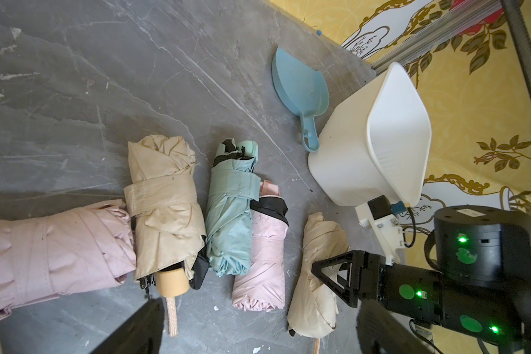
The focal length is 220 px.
### Which direction, left or right, aligns the end effector with the tan umbrella seen at <311, 315>? Answer in a sentence.
That's right.

### State the distance between the gripper fingertips and the pink umbrella seen at <259, 286>. [cm] Tell me briefly.
Around 18.6 cm to the pink umbrella seen at <259, 286>.

### Still short of the tan umbrella seen at <311, 315> after the jaws advance 8.1 cm straight ahead?
Yes

